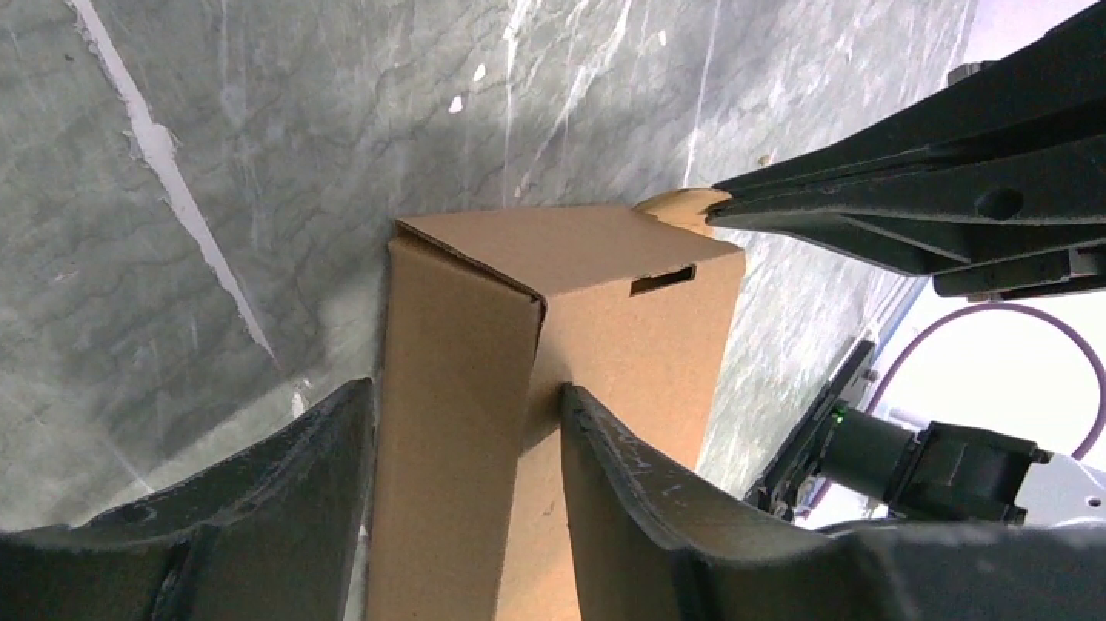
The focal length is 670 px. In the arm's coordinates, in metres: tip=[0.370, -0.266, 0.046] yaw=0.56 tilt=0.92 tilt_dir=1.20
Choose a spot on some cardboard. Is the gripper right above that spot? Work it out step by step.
Cardboard: pixel (545, 297)
Spot straight below the gripper: (464, 395)
Gap right in the picture ~ 0.006 m
Gap up in the picture ~ 0.027 m
Picture right, in the arm's axes = (cos(yaw), sin(yaw)) = (cos(0.56), sin(0.56)) = (0.847, 0.531)
Picture up, in the arm's axes = (-sin(yaw), cos(yaw)) = (-0.531, 0.847)
Move = gap right * picture right + gap up * picture up = 0.006 * (0.847, 0.531) + 0.027 * (-0.531, 0.847) = (-0.009, 0.026) m
New position = tip + move = (0.370, -0.266) + (-0.009, 0.026) = (0.361, -0.240) m
Length of the move = sqrt((-0.009)**2 + 0.026**2) = 0.028 m
Lined up (within 0.02 m)? 0.028 >= 0.02, so no
